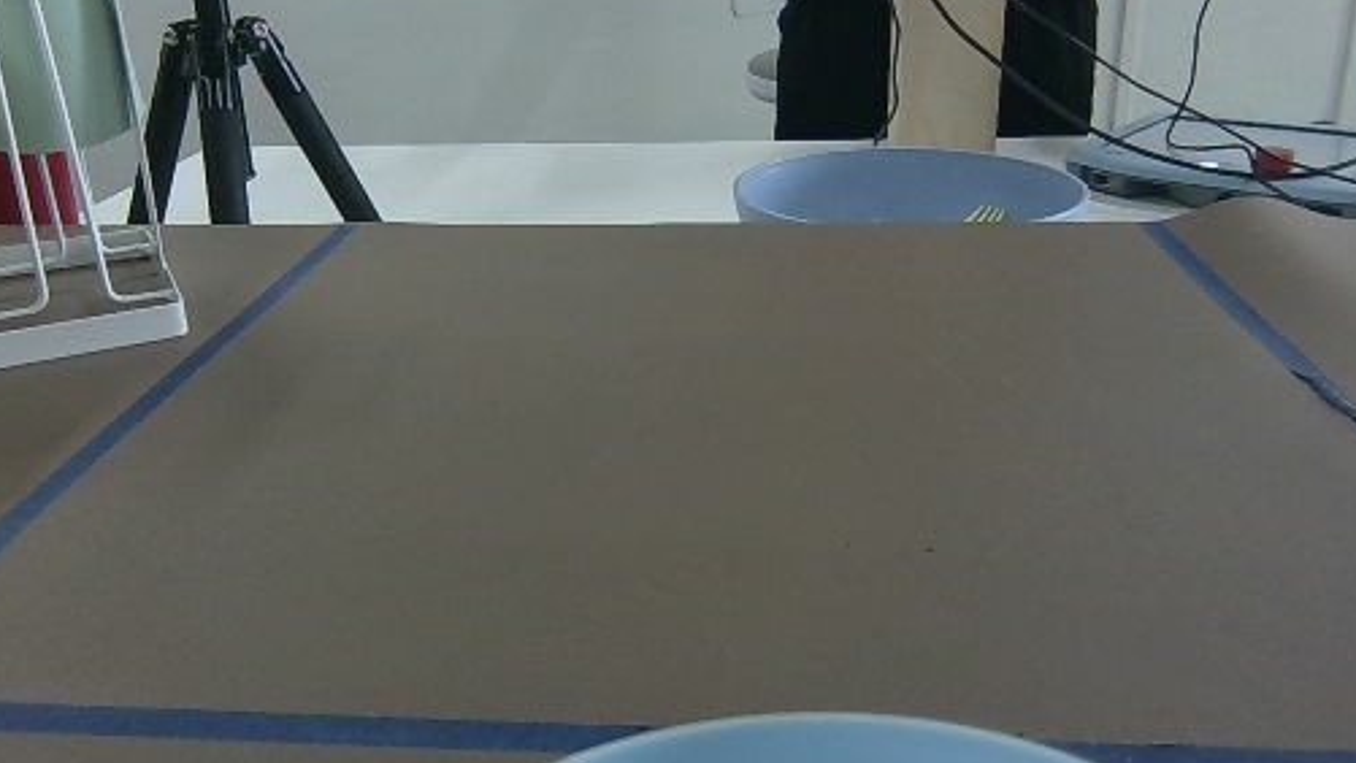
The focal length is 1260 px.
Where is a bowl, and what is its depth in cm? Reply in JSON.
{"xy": [908, 182], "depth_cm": 79.3}
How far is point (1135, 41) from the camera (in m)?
2.378
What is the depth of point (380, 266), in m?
0.579
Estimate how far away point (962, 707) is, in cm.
27.2
